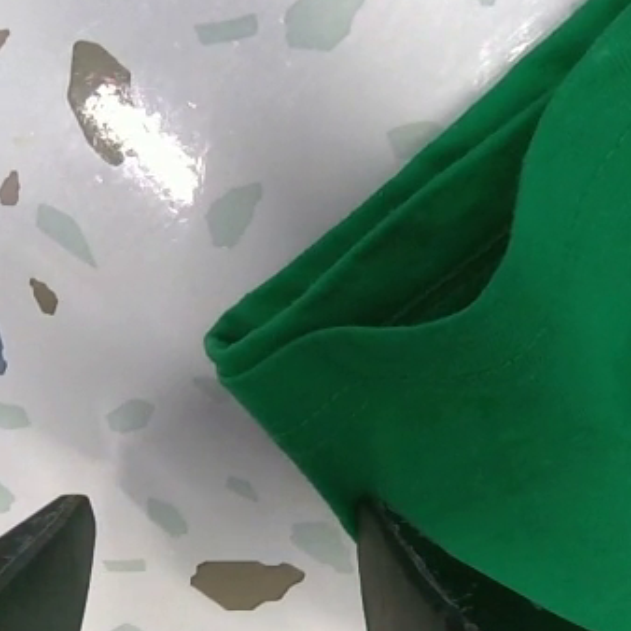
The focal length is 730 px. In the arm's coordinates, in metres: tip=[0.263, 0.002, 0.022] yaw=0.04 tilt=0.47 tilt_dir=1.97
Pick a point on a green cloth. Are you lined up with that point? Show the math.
Green cloth: pixel (568, 344)
Spot straight below the gripper: (234, 481)
Offset right in the picture ≈ 0.064 m
Offset up in the picture ≈ 0.037 m
Picture right, in the arm's axes = (cos(yaw), sin(yaw)) = (cos(0.04), sin(0.04)) = (0.999, 0.040)
Picture up, in the arm's axes = (-sin(yaw), cos(yaw)) = (-0.040, 0.999)
Move = offset right · picture right + offset up · picture up = 0.064 · (0.999, 0.040) + 0.037 · (-0.040, 0.999) = (0.062, 0.040) m
Target = tip + move = (0.263, 0.002) + (0.062, 0.040) = (0.325, 0.042) m
Distance to move = √(0.062² + 0.040²) = 0.074 m
Lined up (within 0.02 m)? 0.074 ≥ 0.02, so no
